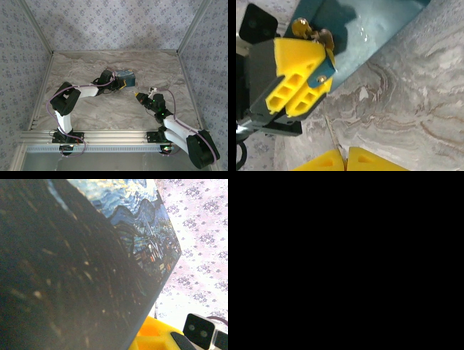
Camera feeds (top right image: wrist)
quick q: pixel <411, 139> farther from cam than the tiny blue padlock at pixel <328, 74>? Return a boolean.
True
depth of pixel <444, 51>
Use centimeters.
About 19.4 cm from the camera.
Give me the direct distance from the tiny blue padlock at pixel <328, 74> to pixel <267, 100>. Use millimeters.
48 mm
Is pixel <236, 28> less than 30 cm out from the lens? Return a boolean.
True
